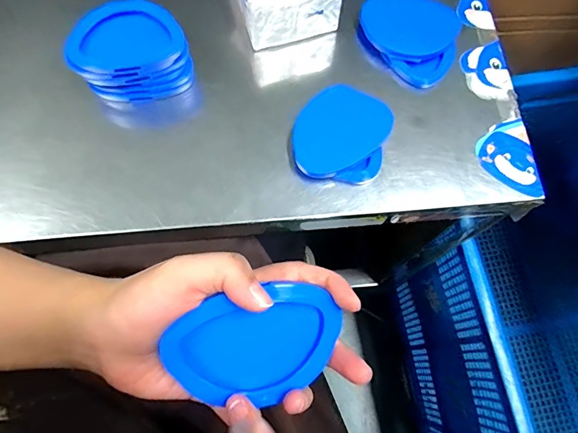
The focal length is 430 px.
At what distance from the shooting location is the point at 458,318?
738 millimetres

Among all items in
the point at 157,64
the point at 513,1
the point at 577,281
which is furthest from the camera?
the point at 577,281

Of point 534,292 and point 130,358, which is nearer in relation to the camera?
point 130,358

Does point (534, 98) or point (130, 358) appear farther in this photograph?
point (534, 98)

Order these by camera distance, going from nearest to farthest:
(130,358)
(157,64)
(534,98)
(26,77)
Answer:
1. (130,358)
2. (157,64)
3. (26,77)
4. (534,98)

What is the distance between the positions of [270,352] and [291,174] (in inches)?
7.34

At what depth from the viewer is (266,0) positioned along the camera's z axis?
0.378 meters

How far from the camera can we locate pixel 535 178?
385 millimetres

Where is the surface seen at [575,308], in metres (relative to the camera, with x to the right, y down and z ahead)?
(0.661, 0.212, 0.991)

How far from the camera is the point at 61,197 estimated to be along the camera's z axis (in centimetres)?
37.9

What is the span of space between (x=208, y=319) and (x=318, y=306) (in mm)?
61

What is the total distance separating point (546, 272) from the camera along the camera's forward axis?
40.16 inches

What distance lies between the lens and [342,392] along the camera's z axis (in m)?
0.976

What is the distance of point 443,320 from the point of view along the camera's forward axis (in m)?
0.806

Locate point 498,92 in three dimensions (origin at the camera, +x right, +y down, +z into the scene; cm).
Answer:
(20.3, -12.0, 41.4)

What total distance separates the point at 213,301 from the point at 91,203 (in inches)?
8.29

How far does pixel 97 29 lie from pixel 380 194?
0.955 ft

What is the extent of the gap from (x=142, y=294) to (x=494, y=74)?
0.385 metres

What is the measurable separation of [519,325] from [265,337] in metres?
0.988

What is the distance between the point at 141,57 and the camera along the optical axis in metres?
0.364

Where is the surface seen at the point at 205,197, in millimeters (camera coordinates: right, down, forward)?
(-74, -17, 380)

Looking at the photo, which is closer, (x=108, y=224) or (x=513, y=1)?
(x=108, y=224)

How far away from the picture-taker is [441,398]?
2.829 feet
